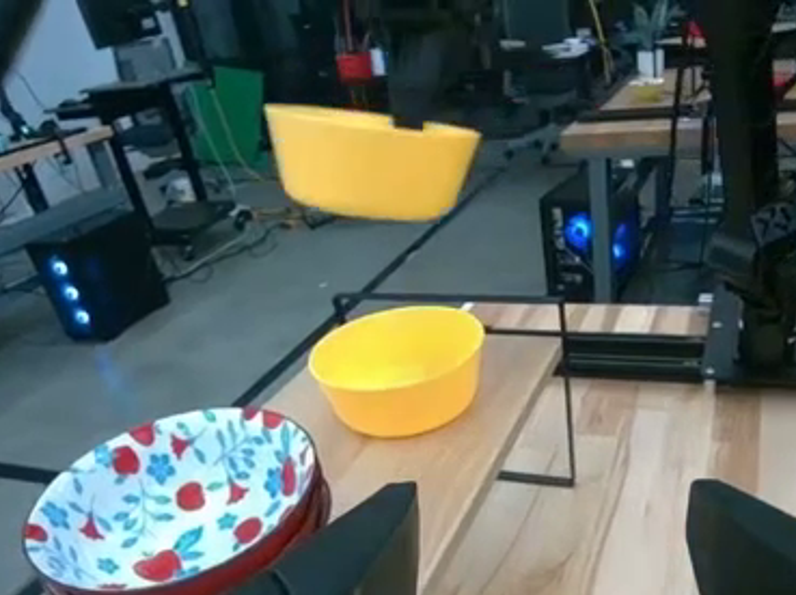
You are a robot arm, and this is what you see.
Distance and direction, both horizontal and vertical, from the gripper's aim to the top floral bowl seen at <149, 520>? A rough figure will do. Answer in a sentence.
Adjust 18 centimetres left and 12 centimetres down.
How much farther forward along the gripper's pointing direction is the yellow bowl seen at <398, 358> than the fingertips? A rough figure will do. Tell me briefly.
Roughly 37 centimetres.
The yellow bowl seen at <398, 358>, left of the hand or right of it? Tell me briefly.
Left, judging by the image.
What distance separates the top floral bowl seen at <149, 520> from the camera? A rough figure will do. Tell me briefly.
Around 34 centimetres.
